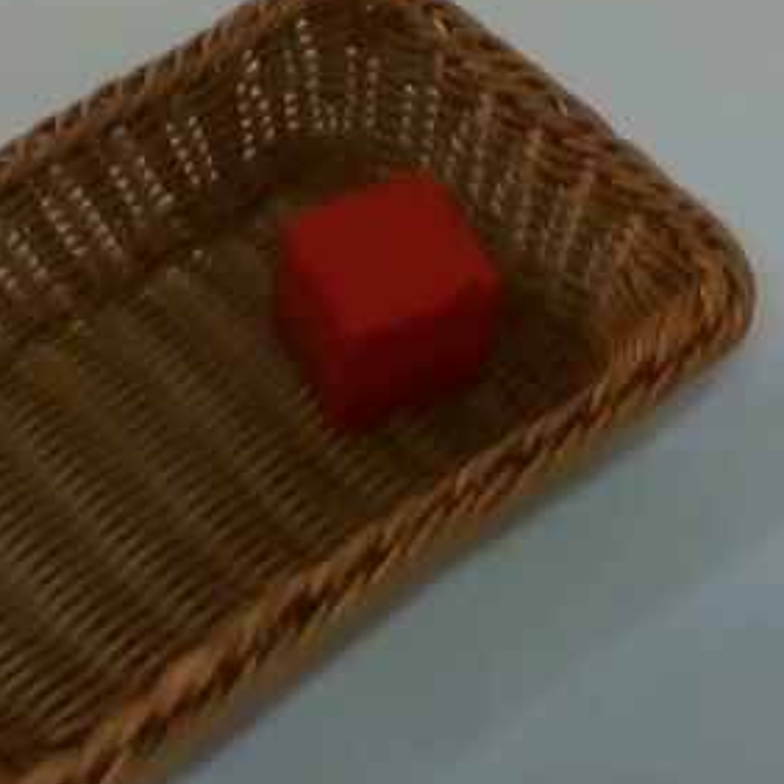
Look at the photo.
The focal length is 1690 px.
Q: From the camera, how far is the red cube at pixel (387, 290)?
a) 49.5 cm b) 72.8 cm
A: a
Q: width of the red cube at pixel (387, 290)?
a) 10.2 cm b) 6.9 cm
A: b
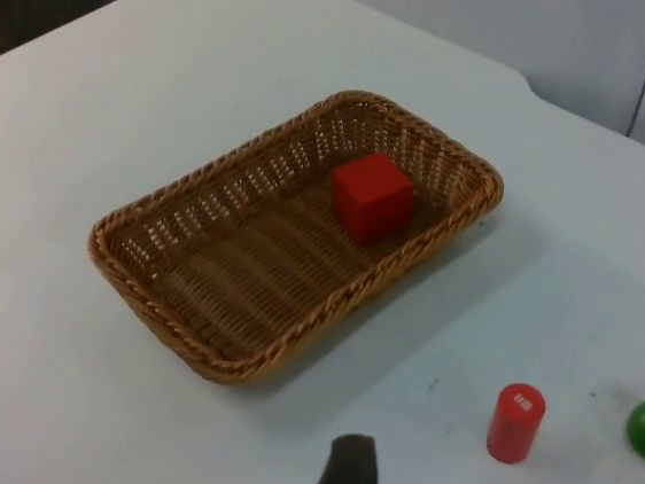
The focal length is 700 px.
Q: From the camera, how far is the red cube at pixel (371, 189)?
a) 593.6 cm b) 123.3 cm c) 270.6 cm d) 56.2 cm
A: d
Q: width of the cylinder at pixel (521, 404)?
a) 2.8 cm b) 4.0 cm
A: a
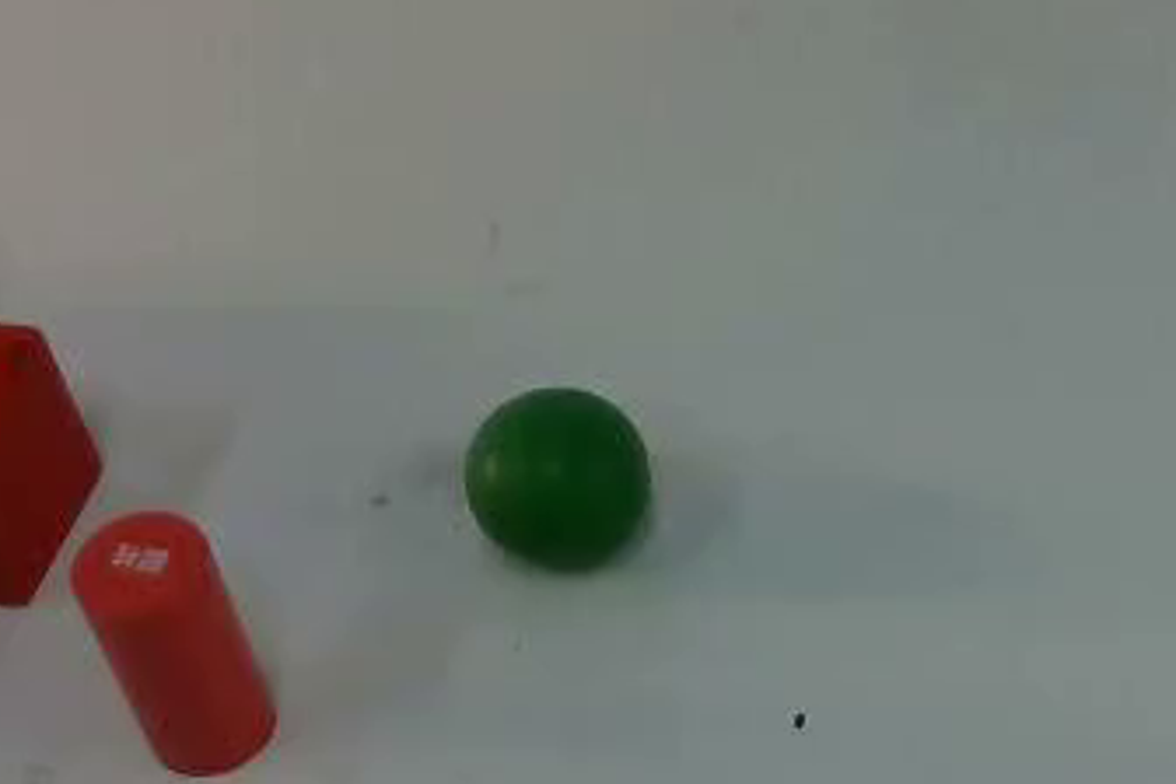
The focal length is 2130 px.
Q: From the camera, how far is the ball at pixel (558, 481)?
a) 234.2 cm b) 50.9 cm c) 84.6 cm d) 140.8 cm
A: b
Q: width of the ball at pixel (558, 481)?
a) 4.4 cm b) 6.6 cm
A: a
